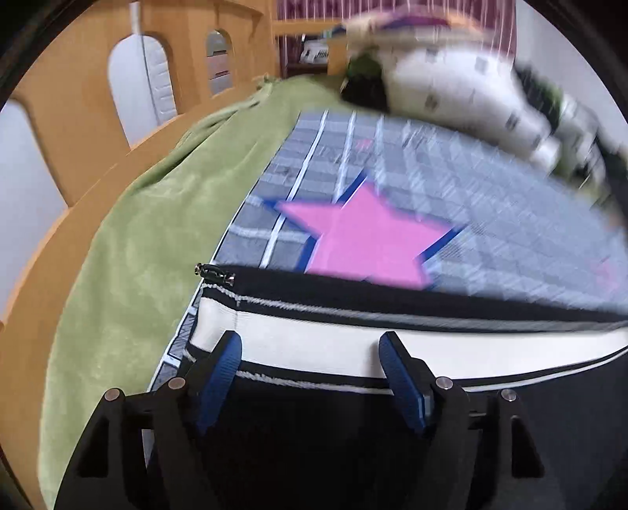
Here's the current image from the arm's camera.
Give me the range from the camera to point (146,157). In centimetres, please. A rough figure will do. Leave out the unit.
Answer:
24
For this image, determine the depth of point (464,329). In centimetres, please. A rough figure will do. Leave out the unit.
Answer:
13
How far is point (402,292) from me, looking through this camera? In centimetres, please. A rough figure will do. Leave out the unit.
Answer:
14
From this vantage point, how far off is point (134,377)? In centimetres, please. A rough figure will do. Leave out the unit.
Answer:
11
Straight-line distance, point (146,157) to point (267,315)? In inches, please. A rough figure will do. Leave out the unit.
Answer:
11
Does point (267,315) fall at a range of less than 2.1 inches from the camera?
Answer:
nope
